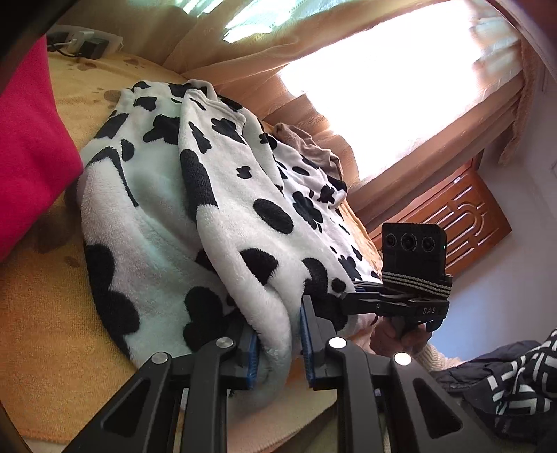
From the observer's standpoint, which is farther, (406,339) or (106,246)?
(406,339)

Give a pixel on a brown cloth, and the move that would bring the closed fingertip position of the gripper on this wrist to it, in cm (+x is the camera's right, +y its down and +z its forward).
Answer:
(310,146), offset (8.6, -32.3, 44.3)

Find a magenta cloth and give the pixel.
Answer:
(31, 150)

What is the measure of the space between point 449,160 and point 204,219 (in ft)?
4.738

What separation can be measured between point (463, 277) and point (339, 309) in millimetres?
2512

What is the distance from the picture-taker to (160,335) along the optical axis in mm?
98

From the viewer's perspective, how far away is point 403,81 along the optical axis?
0.517 meters

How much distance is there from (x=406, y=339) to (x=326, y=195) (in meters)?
0.382

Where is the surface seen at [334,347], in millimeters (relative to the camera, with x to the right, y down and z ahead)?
(20, 38, 73)

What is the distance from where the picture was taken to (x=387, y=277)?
0.233 metres

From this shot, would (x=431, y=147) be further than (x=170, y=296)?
Yes

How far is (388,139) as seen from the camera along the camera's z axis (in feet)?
2.552

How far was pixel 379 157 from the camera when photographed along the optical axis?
2.709 feet

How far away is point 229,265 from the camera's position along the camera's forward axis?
0.099 m

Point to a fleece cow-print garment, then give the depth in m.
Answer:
[181,195], 0.140 m

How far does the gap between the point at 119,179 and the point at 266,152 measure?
10.15 inches

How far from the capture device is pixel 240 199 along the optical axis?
6.27 inches

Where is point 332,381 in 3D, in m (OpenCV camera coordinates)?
(0.019, 0.049, 0.065)

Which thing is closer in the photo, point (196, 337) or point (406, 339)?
point (196, 337)

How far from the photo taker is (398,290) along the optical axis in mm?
207

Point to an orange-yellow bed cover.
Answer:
(45, 314)
